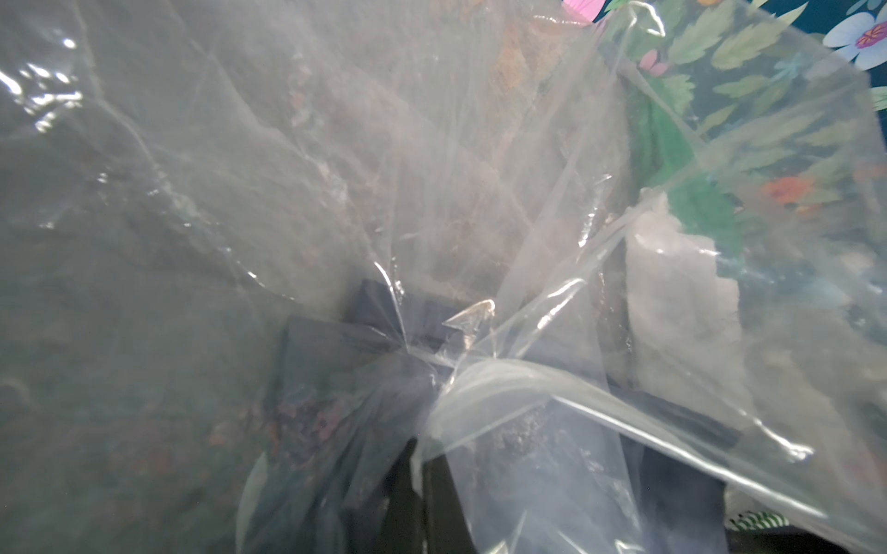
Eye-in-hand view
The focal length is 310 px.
- For alignment with the bag at pixel column 287, row 168, how should the TCP move across and up or down in its own frame? Use a full sentence.
- In the plane perpendicular to the gripper's axis, the tool must move to align with the bag at pixel column 287, row 168 by 5.4 centimetres to the left and 7.0 centimetres up.
- how far in front of the tool tip is the bag at pixel column 287, row 168, along the approach
Use a full sentence.
- The bag at pixel column 287, row 168 lies ahead of the gripper tips, along the gripper axis, by 5.9 centimetres.
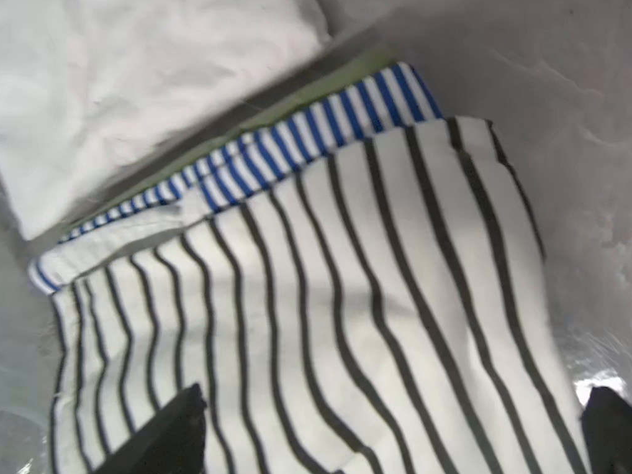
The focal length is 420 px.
- For alignment with the folded white garment at pixel column 122, row 23, how should the TCP move across and up or down in its own frame? Use a full sentence.
- In the plane perpendicular to the gripper's axis, the tool must move to align with the folded white garment at pixel column 122, row 23 by 15.5 centimetres to the left and 5.3 centimetres up.
- how far in front of the tool tip is the black-striped garment at pixel column 348, row 295, along the approach
Use a full sentence.
- The black-striped garment at pixel column 348, row 295 lies ahead of the gripper tips, along the gripper axis, by 7.3 centimetres.
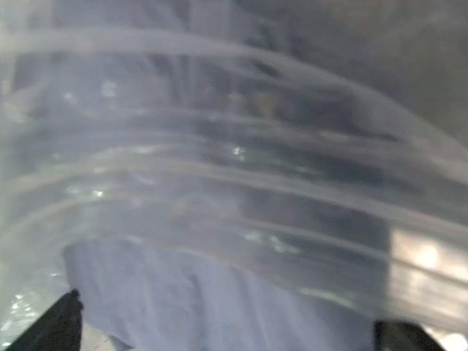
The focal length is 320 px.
- For alignment with the blue cloth at pixel column 213, row 320, how should the TCP move across and up or down in its own frame? Use a full sentence.
- In the plane perpendicular to the gripper's axis, the tool must move to align with the blue cloth at pixel column 213, row 320 by 0.1 centimetres to the right and 4.0 centimetres down.
- how far in front of the tool tip is the blue cloth at pixel column 213, row 320, along the approach
Use a full sentence.
- The blue cloth at pixel column 213, row 320 lies ahead of the gripper tips, along the gripper axis, by 2.5 centimetres.
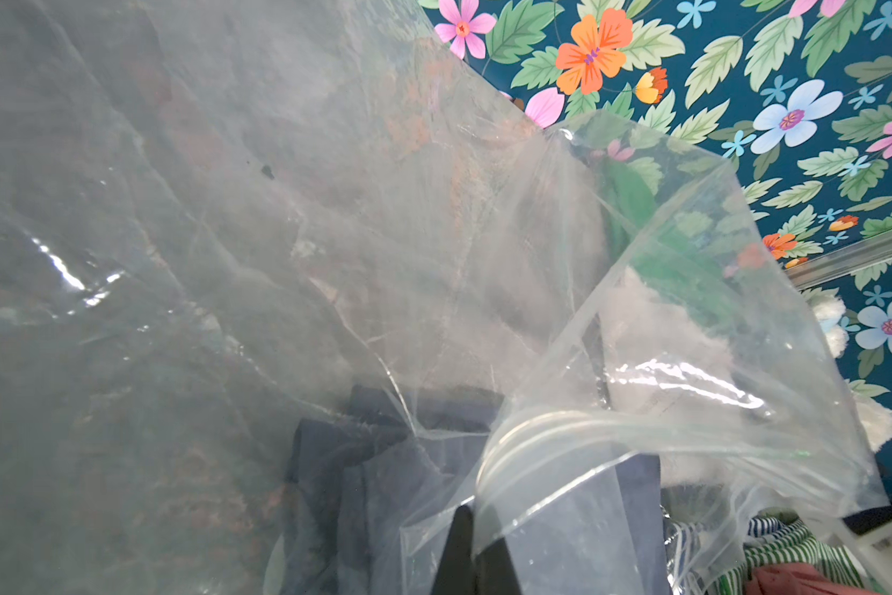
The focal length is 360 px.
- For alignment with the vacuum bag at pixel column 262, row 245, how should the TCP move across and up or down in its own frame? Use a full sentence.
- In the plane perpendicular to the gripper's axis, the tool must move to align with the vacuum bag at pixel column 262, row 245 by 10.8 centimetres to the left and 3.8 centimetres up.
- how far in front of the tool tip is the vacuum bag at pixel column 262, row 245, along the approach
Use a full sentence.
- The vacuum bag at pixel column 262, row 245 lies ahead of the gripper tips, along the gripper axis, by 11.0 centimetres.
